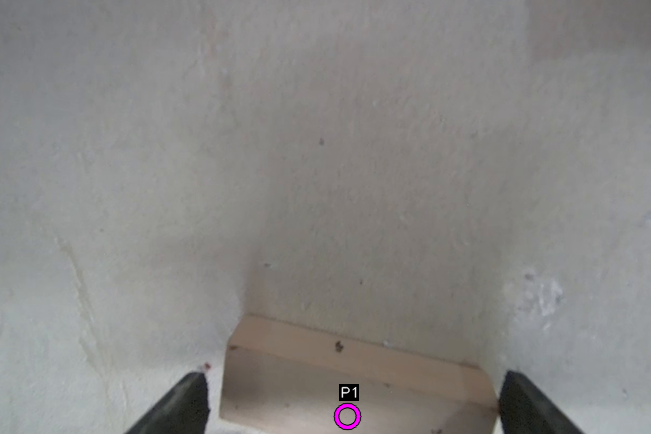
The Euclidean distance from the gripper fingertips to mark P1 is 0.8 centimeters.
